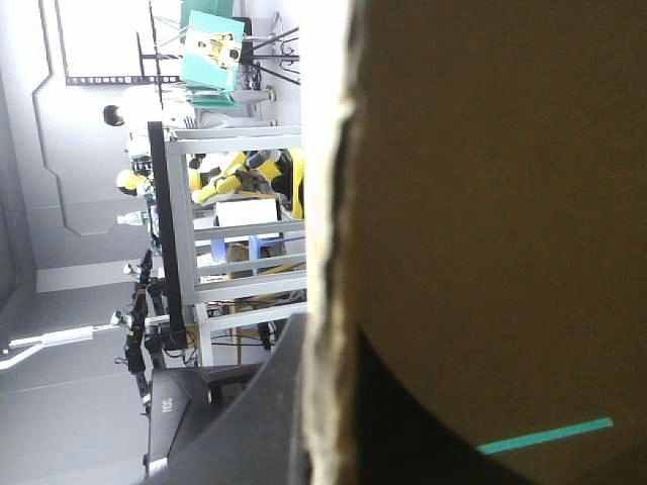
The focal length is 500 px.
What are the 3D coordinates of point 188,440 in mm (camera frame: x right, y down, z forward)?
(-384, 653, 1479)

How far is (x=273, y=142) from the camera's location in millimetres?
2008

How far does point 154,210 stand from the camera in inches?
85.78

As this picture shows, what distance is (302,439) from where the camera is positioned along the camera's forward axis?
0.070 meters

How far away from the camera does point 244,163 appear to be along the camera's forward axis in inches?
180.60

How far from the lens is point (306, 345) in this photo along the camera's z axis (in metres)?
0.098

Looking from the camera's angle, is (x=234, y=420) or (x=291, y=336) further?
(x=291, y=336)

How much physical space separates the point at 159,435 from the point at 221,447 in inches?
65.10

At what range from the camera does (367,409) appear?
3.01 inches

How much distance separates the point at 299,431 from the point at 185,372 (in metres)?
1.951

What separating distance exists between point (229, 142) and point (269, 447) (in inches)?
77.14

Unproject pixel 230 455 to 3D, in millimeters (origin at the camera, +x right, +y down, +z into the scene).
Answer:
(-11, 30, 64)

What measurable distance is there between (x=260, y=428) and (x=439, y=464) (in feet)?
0.081

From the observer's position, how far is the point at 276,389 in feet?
0.270

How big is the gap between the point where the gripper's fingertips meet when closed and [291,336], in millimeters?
21

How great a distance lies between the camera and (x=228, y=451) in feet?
0.214

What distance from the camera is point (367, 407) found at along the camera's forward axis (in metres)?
0.077

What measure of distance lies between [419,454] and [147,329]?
95.83 inches

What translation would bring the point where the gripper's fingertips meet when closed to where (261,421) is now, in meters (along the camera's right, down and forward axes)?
(-0.010, -0.002, -0.047)

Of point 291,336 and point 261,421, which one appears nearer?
point 261,421

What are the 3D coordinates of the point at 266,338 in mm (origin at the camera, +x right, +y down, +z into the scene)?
(-307, 703, 2895)

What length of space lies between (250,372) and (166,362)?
88.0cm
